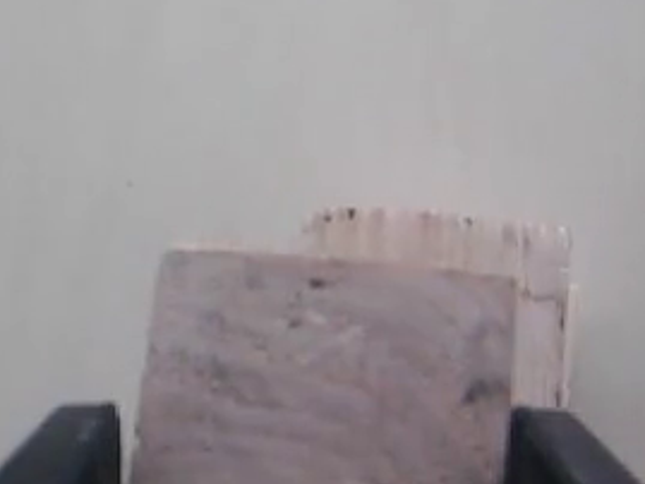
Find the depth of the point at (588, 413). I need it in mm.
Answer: 388 millimetres.
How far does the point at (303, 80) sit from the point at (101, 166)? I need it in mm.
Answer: 81 millimetres.
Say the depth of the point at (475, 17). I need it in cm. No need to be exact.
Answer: 42 centimetres.
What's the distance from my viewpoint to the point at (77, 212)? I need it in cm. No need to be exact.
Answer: 43 centimetres.
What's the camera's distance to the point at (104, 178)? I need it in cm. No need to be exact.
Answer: 43 centimetres.
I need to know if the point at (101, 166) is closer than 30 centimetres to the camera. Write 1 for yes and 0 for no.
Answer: 0
